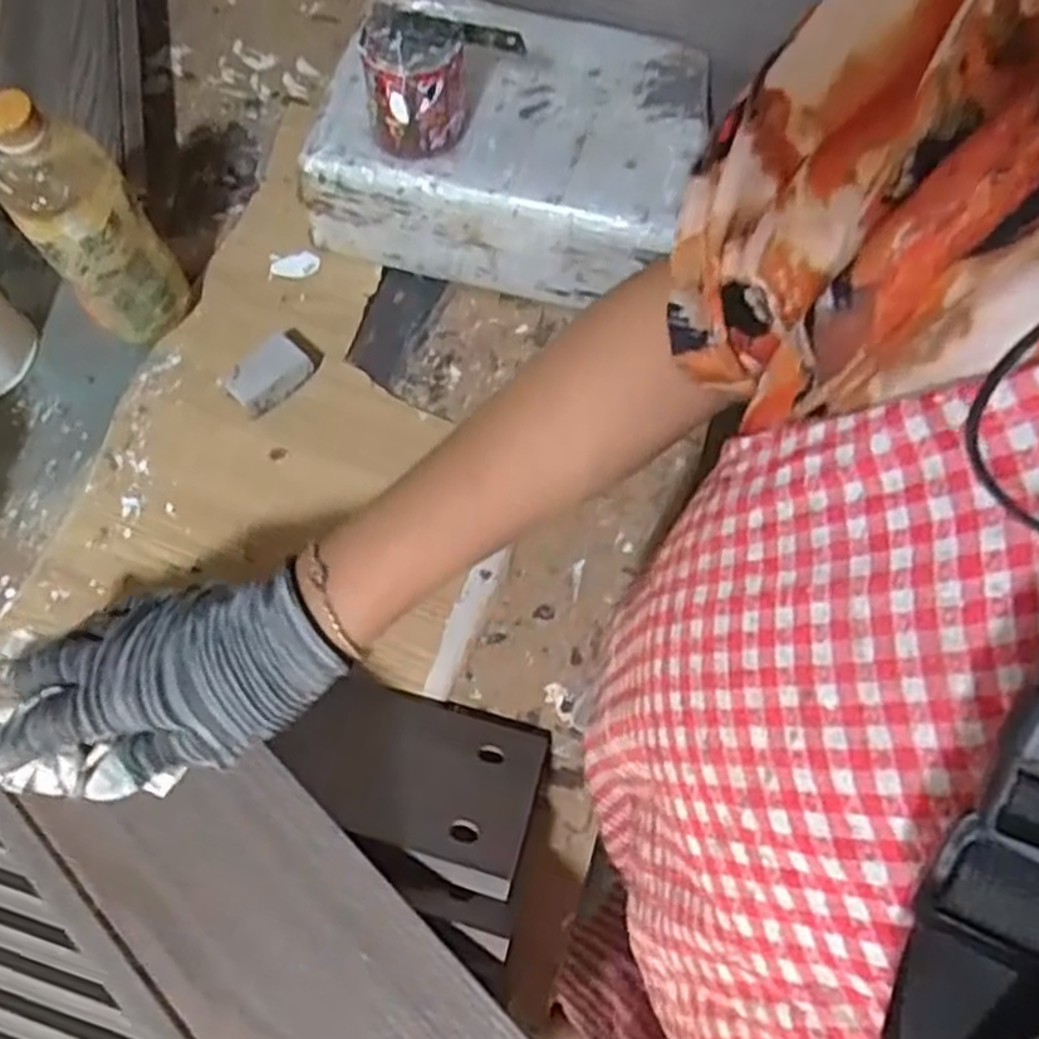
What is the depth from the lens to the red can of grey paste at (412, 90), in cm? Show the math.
Edges: (413, 10), (413, 160)
Actual size across the line of sight ≈ 9.8 cm
Size in pixels = 160 - 10 = 150 px
Focal length ≈ 900 px
Distance from the camera = focal length · actual size / size in pixels = 900 · 9.8 / 150 = 58.8 cm
